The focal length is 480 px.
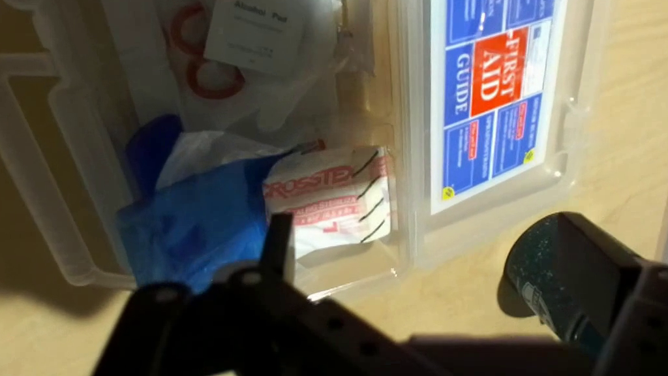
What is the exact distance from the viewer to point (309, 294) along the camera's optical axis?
1.073ft

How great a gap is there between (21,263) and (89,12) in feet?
0.550

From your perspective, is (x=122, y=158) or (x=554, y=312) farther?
(x=554, y=312)

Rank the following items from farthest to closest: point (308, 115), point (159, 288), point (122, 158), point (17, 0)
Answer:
1. point (308, 115)
2. point (122, 158)
3. point (17, 0)
4. point (159, 288)

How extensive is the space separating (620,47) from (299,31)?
10.52 inches

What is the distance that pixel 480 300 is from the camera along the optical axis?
0.476 m

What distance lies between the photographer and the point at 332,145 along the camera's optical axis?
11.99 inches

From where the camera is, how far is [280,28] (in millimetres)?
259

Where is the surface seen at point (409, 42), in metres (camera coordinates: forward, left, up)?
(0.280, -0.045, 0.086)

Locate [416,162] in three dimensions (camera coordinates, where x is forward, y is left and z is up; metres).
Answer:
(0.323, -0.056, 0.018)

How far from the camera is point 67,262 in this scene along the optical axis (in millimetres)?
271

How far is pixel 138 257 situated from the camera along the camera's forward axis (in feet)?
0.829

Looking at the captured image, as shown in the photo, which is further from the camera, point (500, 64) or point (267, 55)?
point (500, 64)

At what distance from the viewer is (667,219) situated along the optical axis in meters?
0.524

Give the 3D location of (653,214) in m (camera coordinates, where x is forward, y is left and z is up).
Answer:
(0.509, -0.338, -0.028)

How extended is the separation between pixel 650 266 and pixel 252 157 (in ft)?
0.626

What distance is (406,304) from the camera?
441 mm

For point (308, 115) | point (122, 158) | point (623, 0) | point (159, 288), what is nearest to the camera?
point (159, 288)

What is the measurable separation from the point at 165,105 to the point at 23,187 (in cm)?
8.3

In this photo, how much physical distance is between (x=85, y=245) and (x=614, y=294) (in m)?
0.269

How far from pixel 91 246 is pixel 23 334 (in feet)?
0.300

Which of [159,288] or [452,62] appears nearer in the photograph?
[159,288]

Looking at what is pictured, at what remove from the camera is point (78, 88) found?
209mm
